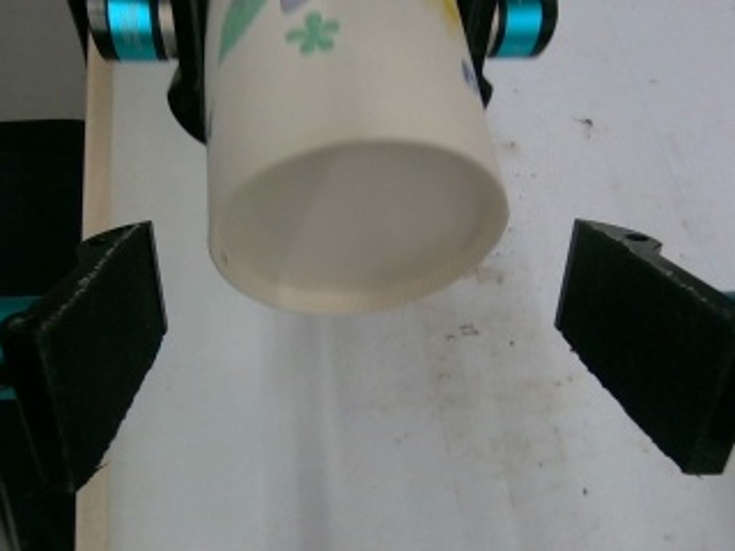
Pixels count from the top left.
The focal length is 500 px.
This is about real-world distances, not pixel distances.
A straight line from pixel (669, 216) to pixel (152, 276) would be 28 cm long.
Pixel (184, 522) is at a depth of 19 cm.
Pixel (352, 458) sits 21 cm from the camera.
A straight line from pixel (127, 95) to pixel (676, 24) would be 34 cm long.
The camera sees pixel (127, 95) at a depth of 25 cm.
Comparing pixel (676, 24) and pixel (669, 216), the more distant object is pixel (676, 24).
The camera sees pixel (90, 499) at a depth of 19 cm.
